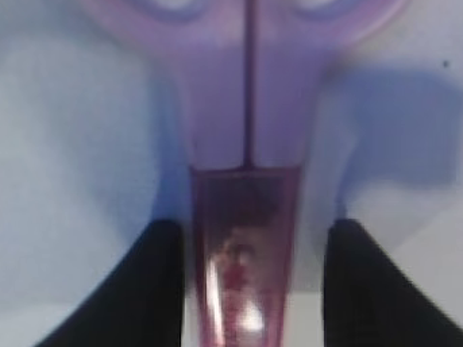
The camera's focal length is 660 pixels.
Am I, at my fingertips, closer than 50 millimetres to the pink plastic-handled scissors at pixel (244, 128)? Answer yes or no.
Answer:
yes
